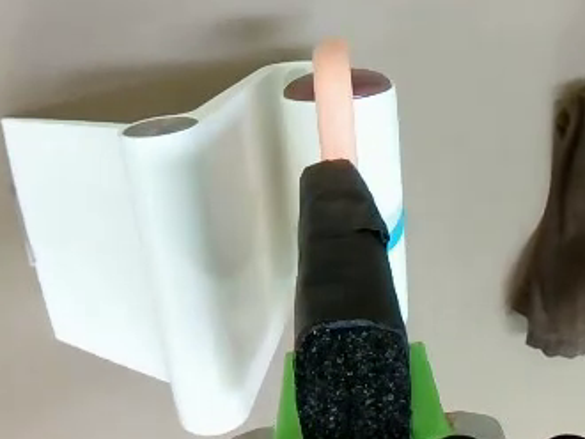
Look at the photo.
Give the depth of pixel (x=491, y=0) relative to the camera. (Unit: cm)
30.5 centimetres

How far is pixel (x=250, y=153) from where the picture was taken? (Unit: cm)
21.4 centimetres

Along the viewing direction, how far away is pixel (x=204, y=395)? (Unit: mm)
211 millimetres

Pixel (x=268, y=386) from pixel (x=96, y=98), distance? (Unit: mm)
174 millimetres

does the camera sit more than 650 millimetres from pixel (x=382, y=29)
no

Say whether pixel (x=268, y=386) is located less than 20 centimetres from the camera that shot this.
no

